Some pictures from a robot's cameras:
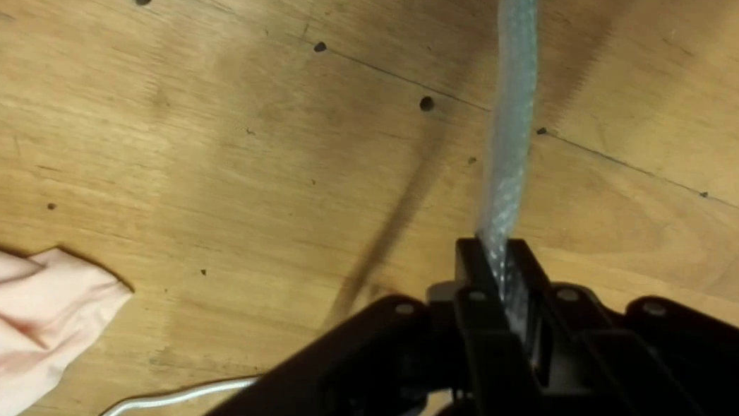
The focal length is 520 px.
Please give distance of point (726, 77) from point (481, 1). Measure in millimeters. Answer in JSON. {"value_mm": 176}
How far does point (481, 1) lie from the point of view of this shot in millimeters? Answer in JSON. {"value_mm": 283}
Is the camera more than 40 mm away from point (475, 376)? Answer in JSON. {"value": true}
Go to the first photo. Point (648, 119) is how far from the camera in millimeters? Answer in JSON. {"value_mm": 330}
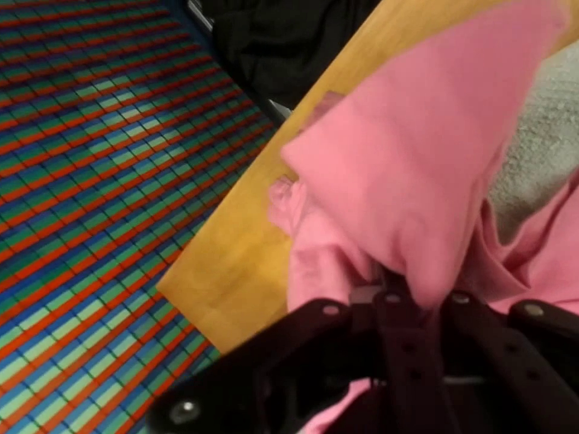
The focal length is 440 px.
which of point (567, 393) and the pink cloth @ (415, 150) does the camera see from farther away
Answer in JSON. {"value": "pink cloth @ (415, 150)"}
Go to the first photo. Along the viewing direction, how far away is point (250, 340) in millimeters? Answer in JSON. {"value_mm": 379}
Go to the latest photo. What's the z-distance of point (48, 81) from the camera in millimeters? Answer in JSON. {"value_mm": 1031}
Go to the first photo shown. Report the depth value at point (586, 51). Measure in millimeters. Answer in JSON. {"value_mm": 303}
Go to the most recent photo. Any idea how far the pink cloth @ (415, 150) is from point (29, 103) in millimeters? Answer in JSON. {"value_mm": 1030}
